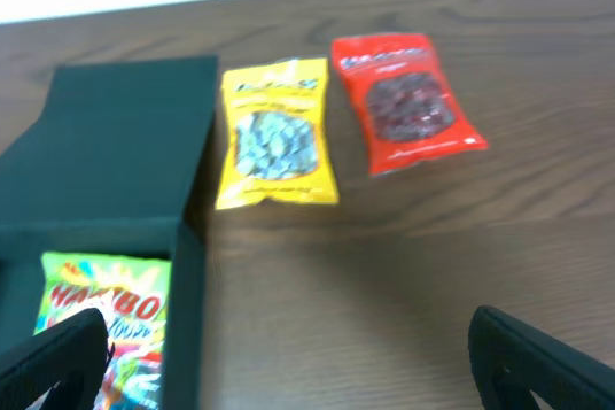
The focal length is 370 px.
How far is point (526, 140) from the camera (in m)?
0.377
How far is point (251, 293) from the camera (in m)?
0.329
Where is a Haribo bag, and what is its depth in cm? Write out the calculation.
Position in the image: (417, 128)
Edges: (356, 112), (447, 82)
Apparent span = √((447 − 356)² + (112 − 82)²) = 96 px
True span ≈ 9.6 cm
Distance from the camera = focal length × true span ÷ apparent span = 370 × 9.6 ÷ 96 = 37.0 cm
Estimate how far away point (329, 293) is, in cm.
32.5
